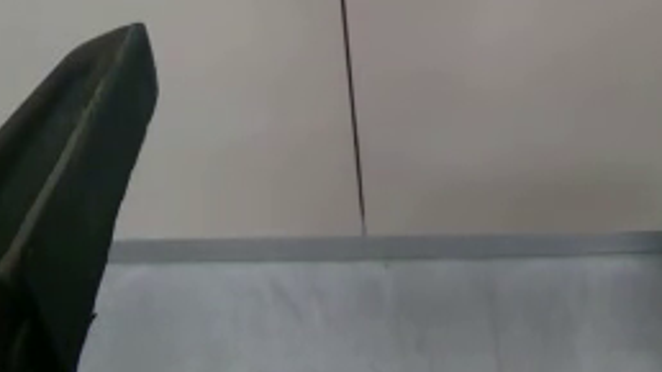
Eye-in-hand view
### Which of these two is further from the camera: the point at 11,78, the point at 640,329?
The point at 640,329.

### Which is the more distant of the point at 570,42 and the point at 191,275?
The point at 191,275.

### What's the z-distance of the point at 555,306 from the camera?
0.808m.

### Determine whether the point at 286,304 is positioned at a distance of less than 0.4m from the camera.
No.

### More than 0.6m between the camera and the point at 334,283?
Yes.

